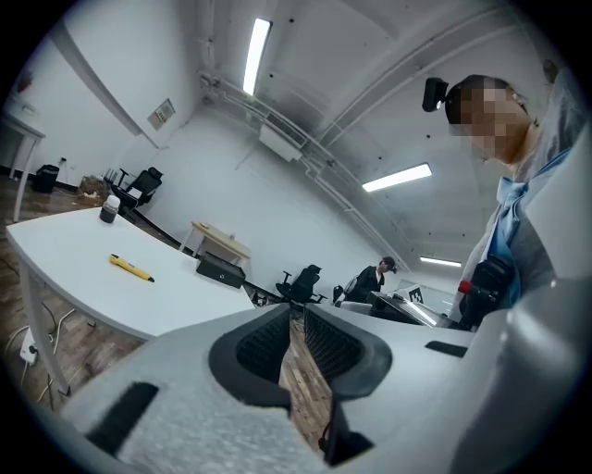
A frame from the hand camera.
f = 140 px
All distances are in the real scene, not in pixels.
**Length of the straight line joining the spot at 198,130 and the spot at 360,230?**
4.85 meters

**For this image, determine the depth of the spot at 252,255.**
2.90 meters

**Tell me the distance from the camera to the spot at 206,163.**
2.43 meters

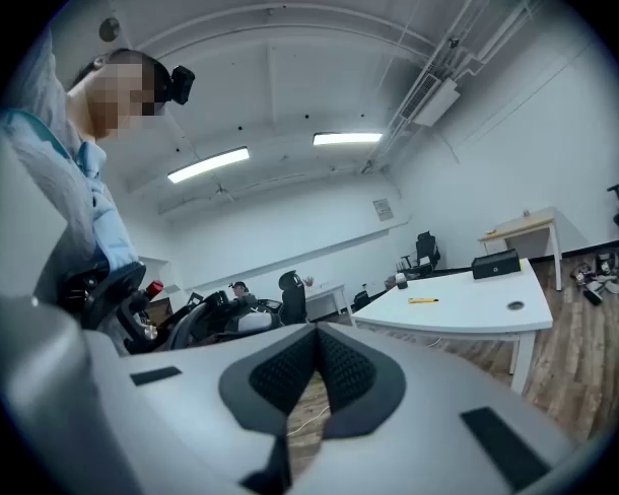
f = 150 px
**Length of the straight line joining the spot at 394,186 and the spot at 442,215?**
1.52 meters

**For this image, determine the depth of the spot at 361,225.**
3.32 meters

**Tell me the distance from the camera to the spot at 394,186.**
3.58 meters

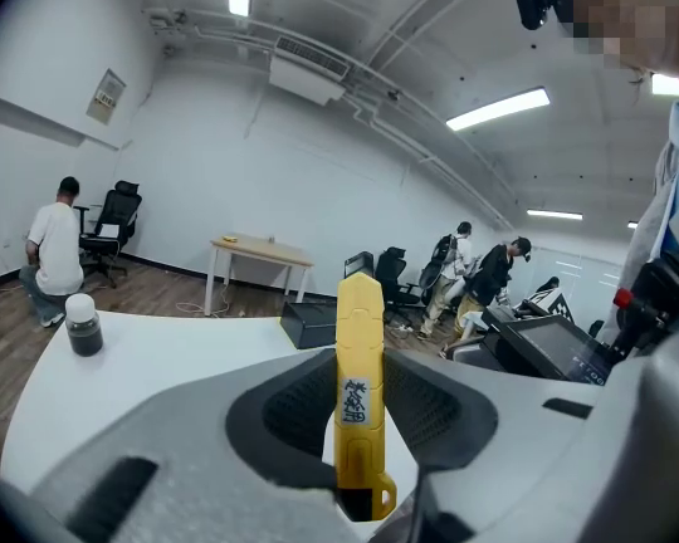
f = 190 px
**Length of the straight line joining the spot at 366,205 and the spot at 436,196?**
1.62 meters

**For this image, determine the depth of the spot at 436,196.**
3.32 meters

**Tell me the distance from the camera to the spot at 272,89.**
1.94 meters

